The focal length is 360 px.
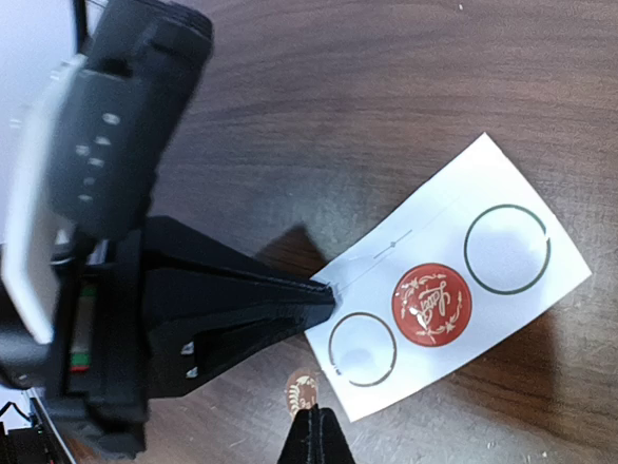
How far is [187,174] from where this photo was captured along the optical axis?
0.760 feet

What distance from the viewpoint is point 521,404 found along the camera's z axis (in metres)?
0.105

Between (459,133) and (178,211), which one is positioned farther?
(178,211)

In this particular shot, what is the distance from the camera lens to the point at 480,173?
0.128 m

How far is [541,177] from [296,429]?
118 mm

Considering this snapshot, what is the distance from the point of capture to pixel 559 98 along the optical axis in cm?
11.1

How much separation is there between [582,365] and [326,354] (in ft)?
0.353

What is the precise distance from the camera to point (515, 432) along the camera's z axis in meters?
0.104

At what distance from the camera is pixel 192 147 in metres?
0.233

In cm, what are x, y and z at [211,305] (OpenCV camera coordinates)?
(-3.0, 2.3, 10.7)

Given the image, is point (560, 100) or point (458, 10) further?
point (458, 10)

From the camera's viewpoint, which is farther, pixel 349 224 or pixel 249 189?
pixel 249 189

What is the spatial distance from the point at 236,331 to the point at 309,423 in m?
0.068

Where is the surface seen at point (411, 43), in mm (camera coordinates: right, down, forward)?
(49, -90, 151)

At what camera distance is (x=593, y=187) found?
0.333 ft

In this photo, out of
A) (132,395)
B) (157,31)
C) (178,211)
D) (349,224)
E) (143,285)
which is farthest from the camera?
(178,211)

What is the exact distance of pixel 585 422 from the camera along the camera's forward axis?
3.52 inches

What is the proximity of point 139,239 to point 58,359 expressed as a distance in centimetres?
4.8

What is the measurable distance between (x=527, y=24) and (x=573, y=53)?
0.025m

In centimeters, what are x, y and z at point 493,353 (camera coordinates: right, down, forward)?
(6.8, 4.5, 11.5)

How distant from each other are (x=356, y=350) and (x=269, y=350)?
4.9cm

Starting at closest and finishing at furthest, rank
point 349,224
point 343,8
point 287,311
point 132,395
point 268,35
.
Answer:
point 132,395, point 287,311, point 349,224, point 343,8, point 268,35

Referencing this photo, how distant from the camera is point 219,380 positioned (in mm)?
190
